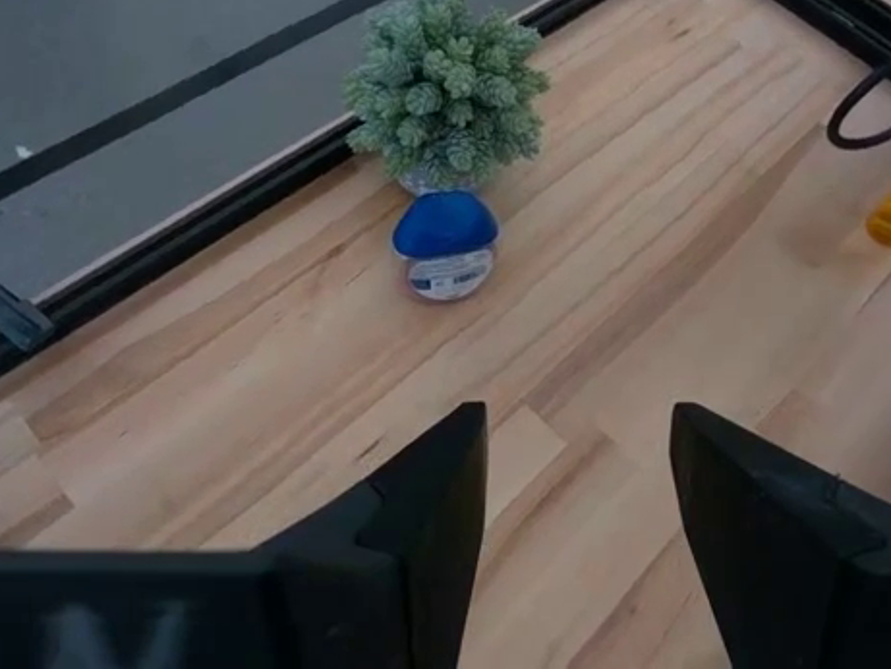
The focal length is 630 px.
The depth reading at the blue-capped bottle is 40 cm.
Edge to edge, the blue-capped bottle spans 7 cm.
